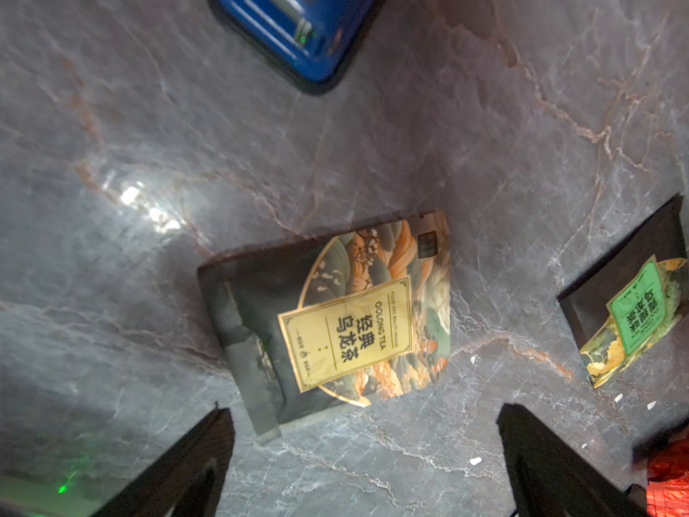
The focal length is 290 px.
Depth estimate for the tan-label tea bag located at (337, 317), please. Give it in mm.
110 mm, roughly.
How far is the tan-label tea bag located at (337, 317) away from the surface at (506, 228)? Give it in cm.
Straight line: 7.9 cm.
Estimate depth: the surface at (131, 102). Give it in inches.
I'd estimate 3.1 in.
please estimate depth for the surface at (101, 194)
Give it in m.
About 0.086 m.
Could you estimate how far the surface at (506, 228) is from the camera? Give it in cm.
Its depth is about 11.8 cm.
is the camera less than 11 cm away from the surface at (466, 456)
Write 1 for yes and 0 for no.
0
